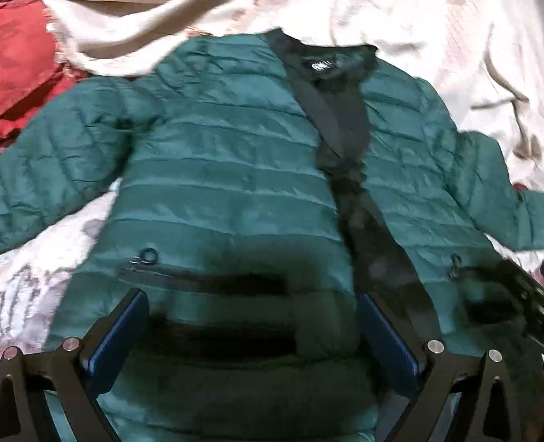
the spot at pixel (447, 321) observed depth: 14.3cm
the spot at pixel (157, 377)/the spot at pixel (157, 308) closer to camera: the spot at pixel (157, 377)
estimated 3D distance, the spot at pixel (157, 308) to the spot at pixel (342, 132): 28.1cm
farther from viewpoint the spot at pixel (351, 212) vs the spot at pixel (342, 132): the spot at pixel (342, 132)
the spot at pixel (228, 126) z-depth: 26.7cm
